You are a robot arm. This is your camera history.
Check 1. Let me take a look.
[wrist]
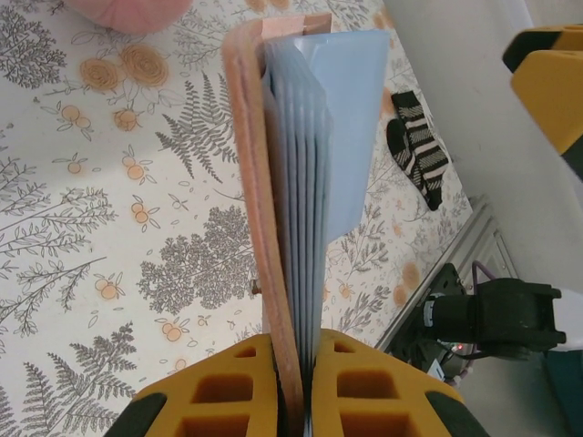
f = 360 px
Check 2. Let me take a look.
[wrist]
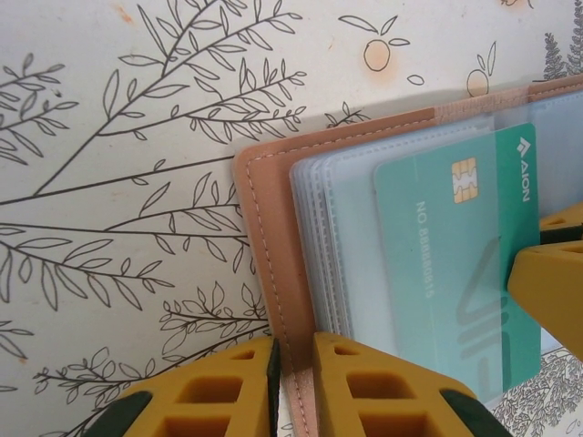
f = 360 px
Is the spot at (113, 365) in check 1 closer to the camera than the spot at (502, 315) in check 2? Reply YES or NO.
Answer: NO
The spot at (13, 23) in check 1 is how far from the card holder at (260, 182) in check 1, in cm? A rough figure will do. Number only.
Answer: 31
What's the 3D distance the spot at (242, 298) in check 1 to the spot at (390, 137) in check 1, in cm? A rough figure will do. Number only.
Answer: 34
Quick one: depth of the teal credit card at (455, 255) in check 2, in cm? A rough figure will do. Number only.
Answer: 10
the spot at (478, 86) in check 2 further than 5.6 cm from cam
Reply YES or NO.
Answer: YES
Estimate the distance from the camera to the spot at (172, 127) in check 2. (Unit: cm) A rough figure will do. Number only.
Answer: 8
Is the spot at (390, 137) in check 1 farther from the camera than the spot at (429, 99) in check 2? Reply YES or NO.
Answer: YES
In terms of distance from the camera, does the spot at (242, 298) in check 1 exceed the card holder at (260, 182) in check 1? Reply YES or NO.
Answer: YES
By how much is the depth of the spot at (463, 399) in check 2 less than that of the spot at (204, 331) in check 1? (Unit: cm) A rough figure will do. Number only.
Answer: 24
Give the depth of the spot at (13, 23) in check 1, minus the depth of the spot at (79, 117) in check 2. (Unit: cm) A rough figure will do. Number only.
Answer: 19
